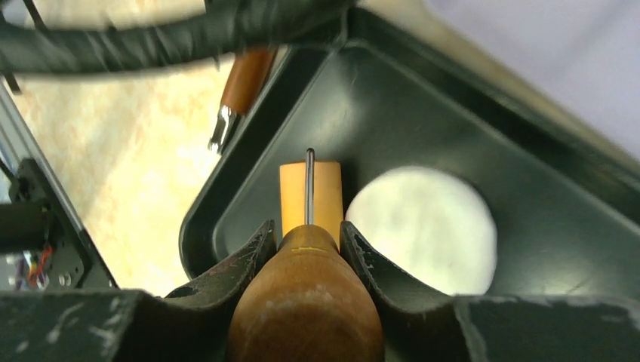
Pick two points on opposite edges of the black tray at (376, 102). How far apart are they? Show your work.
True size ≈ 22.2 cm
Edges: (234, 141), (613, 162)
Size in pixels = √((613 - 234)² + (162 - 141)²) = 380 px
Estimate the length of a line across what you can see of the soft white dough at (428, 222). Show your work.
True size ≈ 8.3 cm
Edges: (370, 182), (494, 267)
Size in pixels = √((494 - 370)² + (267 - 182)²) = 150 px
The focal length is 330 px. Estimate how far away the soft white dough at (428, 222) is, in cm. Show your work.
Distance from the camera = focal length × true size / size in pixels = 330 × 8.3 / 150 = 18.3 cm
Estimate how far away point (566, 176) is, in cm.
17.0
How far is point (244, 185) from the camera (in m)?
0.27
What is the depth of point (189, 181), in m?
0.30
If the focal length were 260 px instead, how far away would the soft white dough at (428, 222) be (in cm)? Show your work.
Distance from the camera = focal length × true size / size in pixels = 260 × 8.3 / 150 = 14.4 cm
